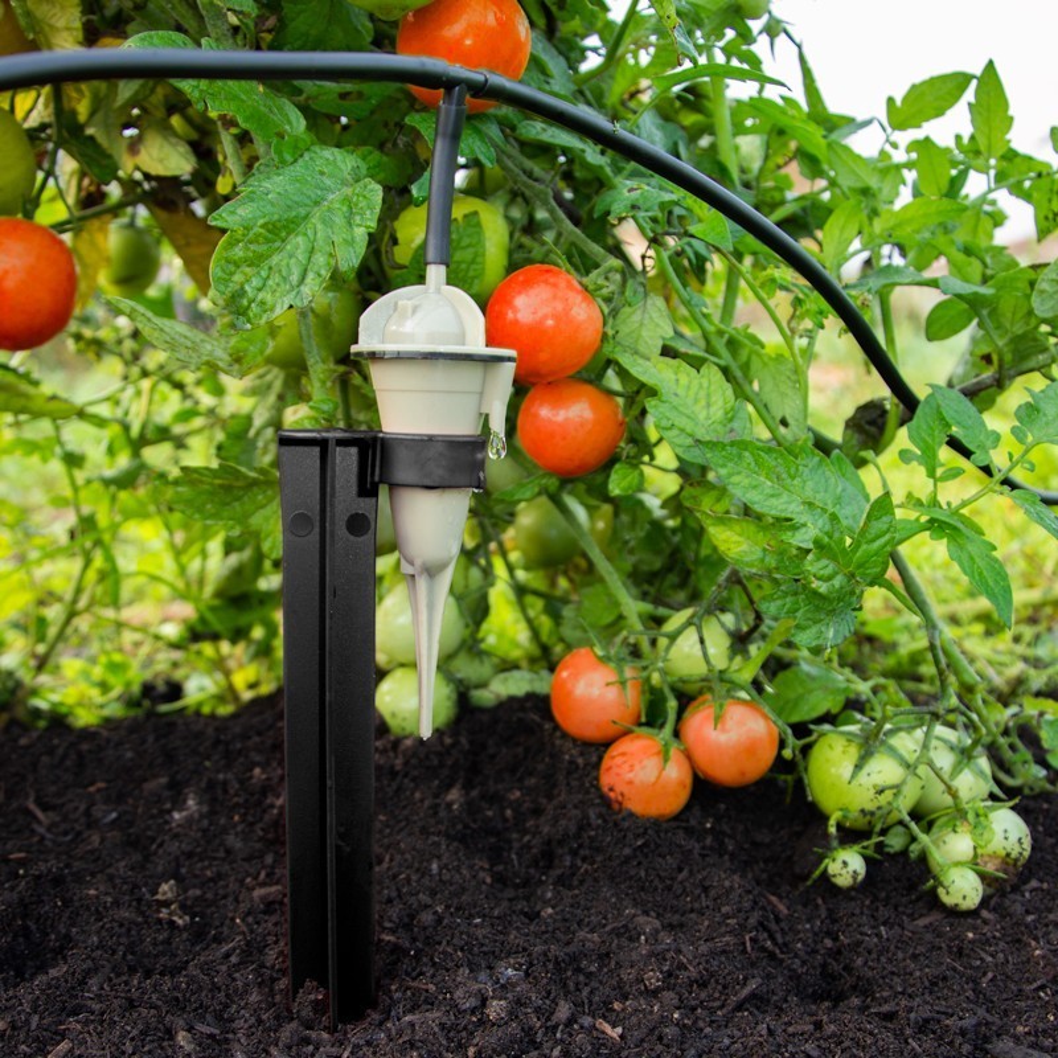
In this image, which is closer: the red tomato at x=544, y=323 or the thin black feeder tube at x=445, y=176? Answer in JSON.
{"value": "thin black feeder tube"}

How far would I have to move to get from the ripening tomato cluster at x=650, y=753 to the black plastic stake at x=337, y=684 in a straight line? In mm, please. Answer in JSON.
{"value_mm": 202}

delta depth the green tomato at x=464, y=258 vs the white plastic dripper at x=439, y=404? In mm, please. Answer in JSON.
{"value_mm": 109}

